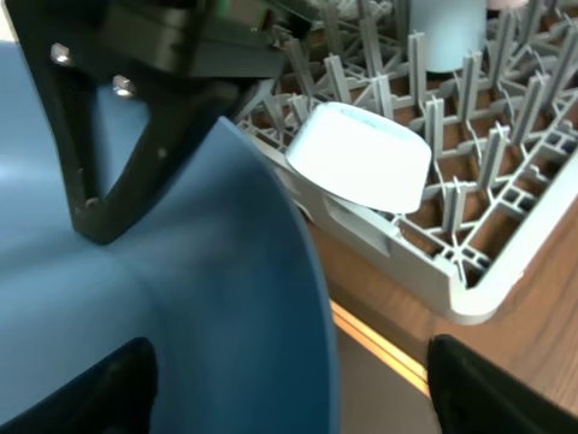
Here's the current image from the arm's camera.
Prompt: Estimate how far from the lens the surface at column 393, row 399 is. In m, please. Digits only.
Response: 0.301

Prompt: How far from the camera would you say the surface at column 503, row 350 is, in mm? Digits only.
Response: 295

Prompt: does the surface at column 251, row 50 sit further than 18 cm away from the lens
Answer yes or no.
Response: No

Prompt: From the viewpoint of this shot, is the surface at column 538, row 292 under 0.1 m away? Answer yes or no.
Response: No

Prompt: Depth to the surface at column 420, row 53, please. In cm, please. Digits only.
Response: 36.2

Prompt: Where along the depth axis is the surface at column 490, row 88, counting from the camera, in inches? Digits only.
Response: 15.3

